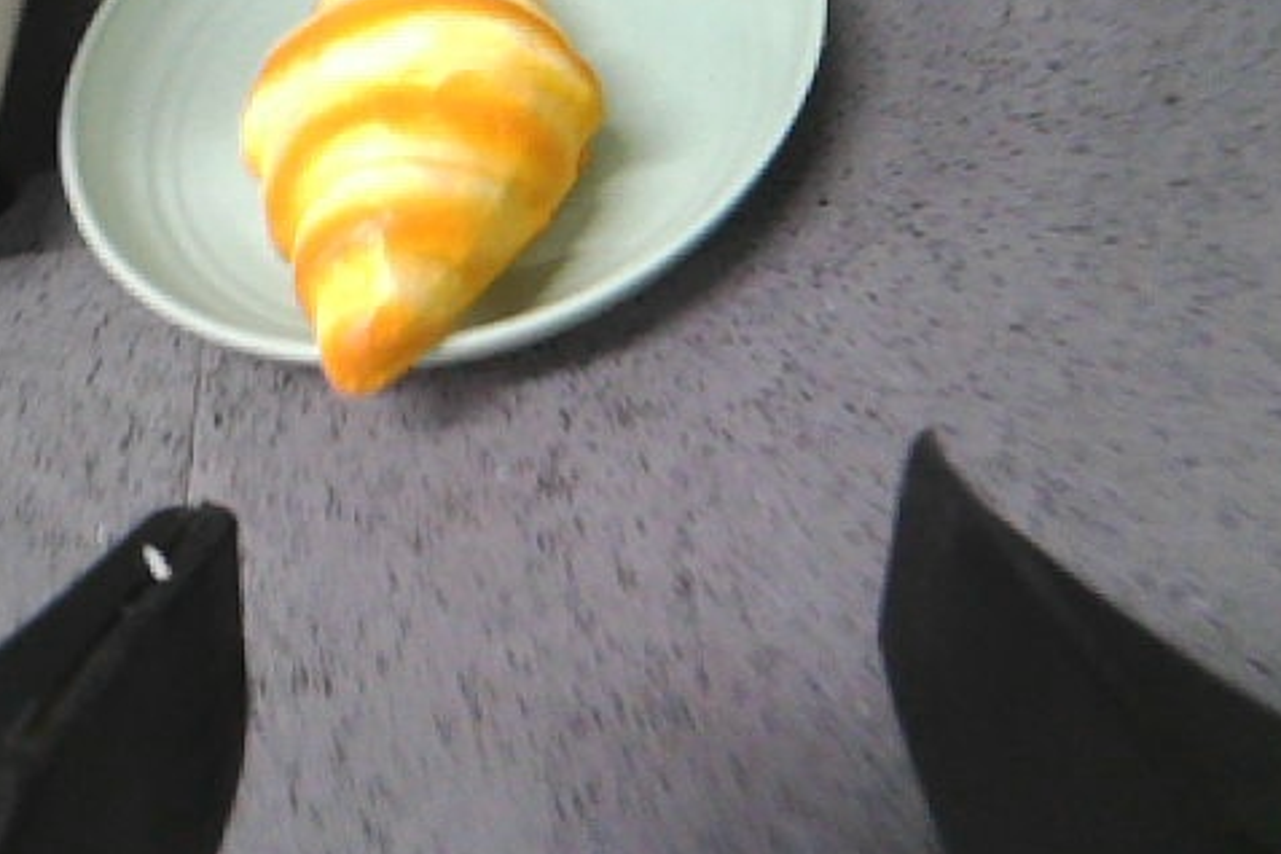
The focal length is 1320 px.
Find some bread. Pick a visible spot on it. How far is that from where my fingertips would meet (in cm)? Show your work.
Where the fingertips would meet: at (563, 595), depth ≈ 11.7 cm
Bread: at (425, 114), depth ≈ 27.4 cm
Ahead = object depth - fingertip depth = 27.4 - 11.7 = 15.7 cm
Right of the fingertips ≈ -2.4 cm
Down from the fingertips ≈ -5.6 cm
Straight-line distance = √(ahead² + right² + down²) = √(15.7² + (-2.4)² + (-5.6)²) = 16.8 cm
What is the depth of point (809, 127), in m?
0.326
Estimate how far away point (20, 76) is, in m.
0.399
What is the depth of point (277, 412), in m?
0.309
